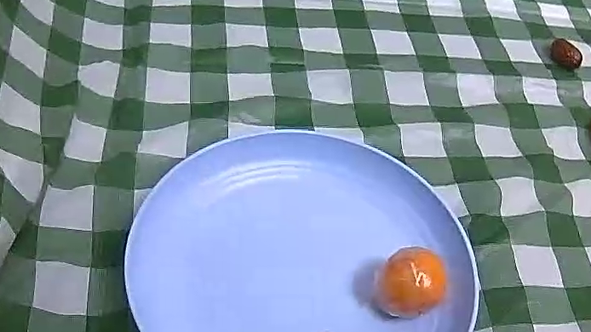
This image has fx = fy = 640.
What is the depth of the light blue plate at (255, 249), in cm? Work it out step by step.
Actual span ≈ 20.2 cm
Opposite edges: (125, 260), (475, 271)
Span in the image = sqrt((475 - 125)^2 + (271 - 260)^2) = 350 px
Distance = focal length * actual span / span in the image = 640 * 20.2 / 350 = 36.9 cm
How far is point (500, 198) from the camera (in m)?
0.414
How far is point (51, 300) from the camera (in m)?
0.350
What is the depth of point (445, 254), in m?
0.372
